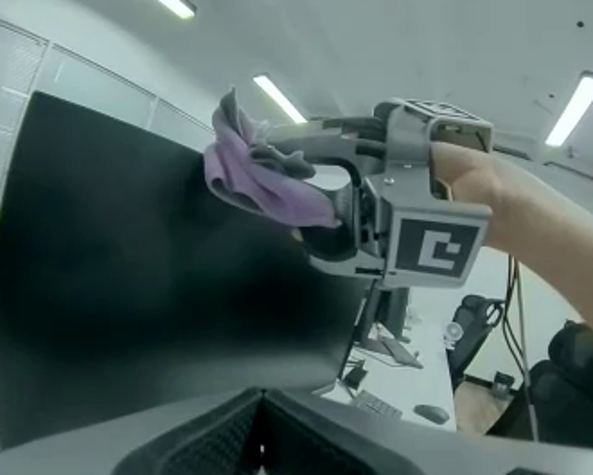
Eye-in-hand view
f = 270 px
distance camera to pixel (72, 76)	173 centimeters
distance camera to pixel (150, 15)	217 centimeters
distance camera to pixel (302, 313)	39 centimeters
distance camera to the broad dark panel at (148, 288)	21 centimeters
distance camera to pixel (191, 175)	23 centimeters
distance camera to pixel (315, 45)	307 centimeters
